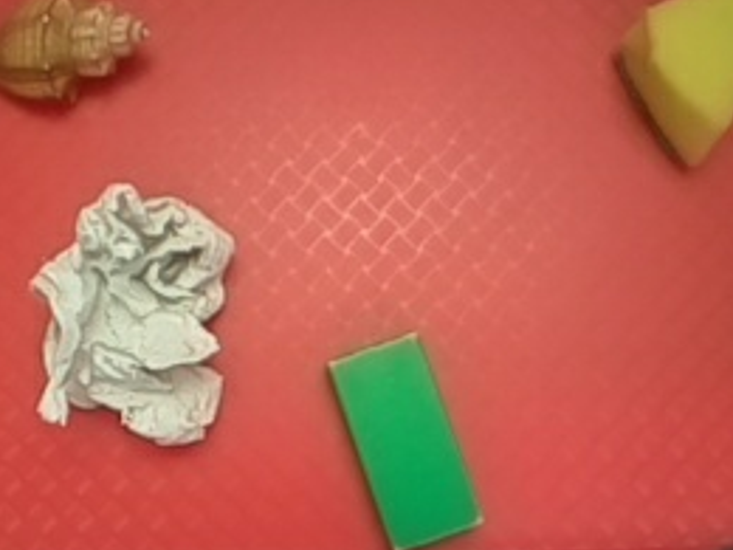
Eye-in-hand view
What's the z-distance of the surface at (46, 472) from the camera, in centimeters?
Roughly 28.9 cm.
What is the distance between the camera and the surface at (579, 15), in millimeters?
Roughly 323 mm.
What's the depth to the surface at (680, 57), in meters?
Roughly 0.291 m.
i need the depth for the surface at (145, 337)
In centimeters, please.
Roughly 26.8 cm.
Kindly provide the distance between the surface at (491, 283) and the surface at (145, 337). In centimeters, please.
Roughly 11.3 cm.
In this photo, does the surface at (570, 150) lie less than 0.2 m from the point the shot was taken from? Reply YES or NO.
NO.
